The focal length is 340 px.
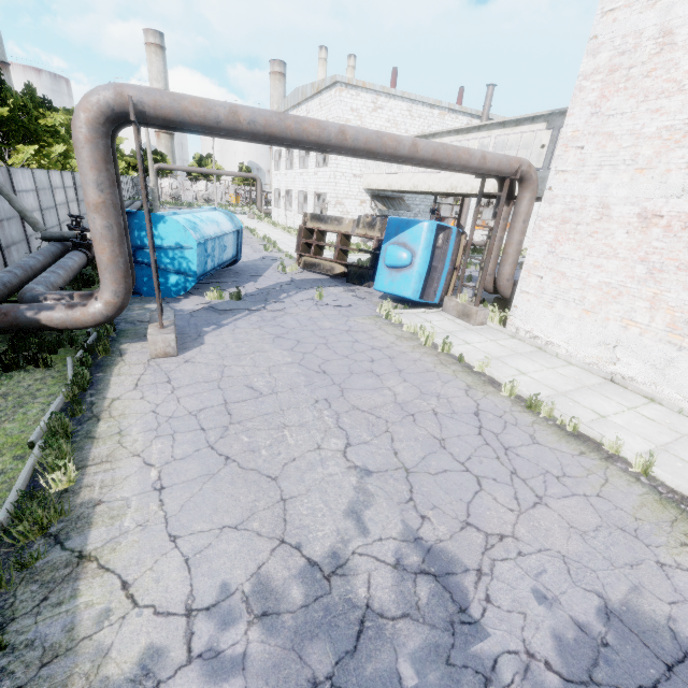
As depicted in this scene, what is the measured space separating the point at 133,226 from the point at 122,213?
13.1ft

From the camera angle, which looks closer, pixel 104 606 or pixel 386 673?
pixel 386 673

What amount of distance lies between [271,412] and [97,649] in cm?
381

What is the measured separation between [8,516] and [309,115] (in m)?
33.3

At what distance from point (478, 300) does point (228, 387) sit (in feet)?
29.9

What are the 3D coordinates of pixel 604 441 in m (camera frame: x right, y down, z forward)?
(4.77, 1.78, 6.30)

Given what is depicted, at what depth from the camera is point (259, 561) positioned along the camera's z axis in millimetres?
3871

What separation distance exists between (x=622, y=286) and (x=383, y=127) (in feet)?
77.7

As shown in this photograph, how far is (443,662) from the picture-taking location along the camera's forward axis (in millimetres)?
3160

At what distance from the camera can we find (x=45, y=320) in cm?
694

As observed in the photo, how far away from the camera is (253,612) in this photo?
11.2 feet

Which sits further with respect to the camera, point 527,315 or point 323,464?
point 527,315

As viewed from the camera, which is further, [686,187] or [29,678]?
[686,187]

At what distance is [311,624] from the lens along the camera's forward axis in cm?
335

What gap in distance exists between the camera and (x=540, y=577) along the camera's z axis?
13.0 ft

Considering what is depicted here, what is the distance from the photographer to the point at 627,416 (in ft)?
24.4

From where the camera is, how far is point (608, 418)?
7.28m

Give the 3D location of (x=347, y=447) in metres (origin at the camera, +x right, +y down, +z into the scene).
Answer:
(0.06, 1.73, 5.75)

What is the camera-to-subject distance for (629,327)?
863 cm

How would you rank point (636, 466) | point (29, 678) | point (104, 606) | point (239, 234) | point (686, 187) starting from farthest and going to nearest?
point (239, 234)
point (686, 187)
point (636, 466)
point (104, 606)
point (29, 678)

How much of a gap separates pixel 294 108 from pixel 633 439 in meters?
36.7

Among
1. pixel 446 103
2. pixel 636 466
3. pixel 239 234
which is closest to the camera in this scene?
pixel 636 466

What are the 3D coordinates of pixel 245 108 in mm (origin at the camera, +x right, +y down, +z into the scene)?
(-2009, -4820, 7027)
